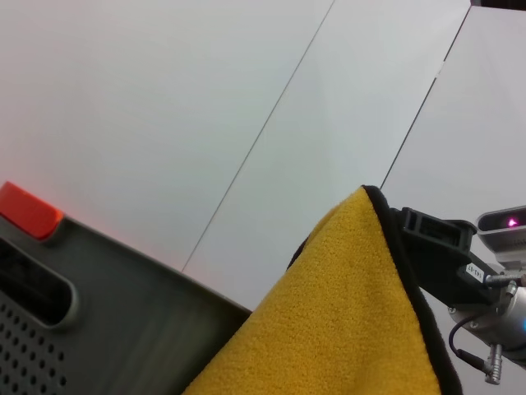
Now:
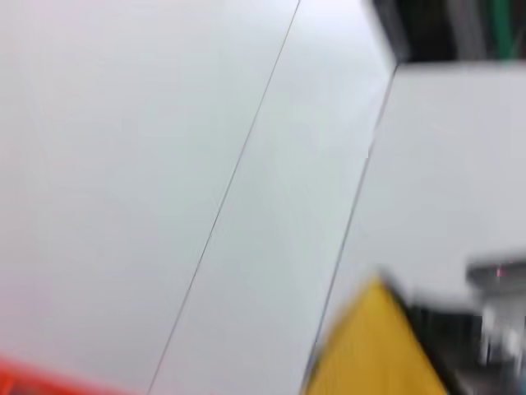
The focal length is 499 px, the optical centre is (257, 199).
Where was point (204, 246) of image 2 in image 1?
[240, 159]
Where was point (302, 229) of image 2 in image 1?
[338, 163]
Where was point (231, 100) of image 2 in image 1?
[291, 11]
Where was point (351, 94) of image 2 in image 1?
[414, 30]
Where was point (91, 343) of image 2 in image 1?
[120, 230]
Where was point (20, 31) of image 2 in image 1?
out of view
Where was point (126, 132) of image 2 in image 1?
[181, 22]
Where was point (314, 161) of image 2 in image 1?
[363, 95]
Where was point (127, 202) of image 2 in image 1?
[172, 97]
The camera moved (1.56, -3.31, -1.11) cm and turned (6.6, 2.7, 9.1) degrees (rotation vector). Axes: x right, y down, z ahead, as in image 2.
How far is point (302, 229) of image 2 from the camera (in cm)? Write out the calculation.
Match in image 1: (338, 163)
Lens distortion: small
Corrected for the turn = (338, 163) rotated by (-6.6, -2.7, -9.1) degrees = (312, 210)
Parallax in y = 210 − 229 = -19 px
Pixels from centre = 210 − 199 = 11 px
Depth = (focal length × move down − pixels from centre × move ahead) / parallax = (499 × (-3.31) − 11 × (-1.11)) / (-19) = (-1651.69 − (-12.21)) / (-19) = -1639.48 / (-19) = 86.3 cm
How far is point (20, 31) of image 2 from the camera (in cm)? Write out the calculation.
Match in image 1: out of view, so can't triangulate
Depth by eye ≈ 45.1 cm
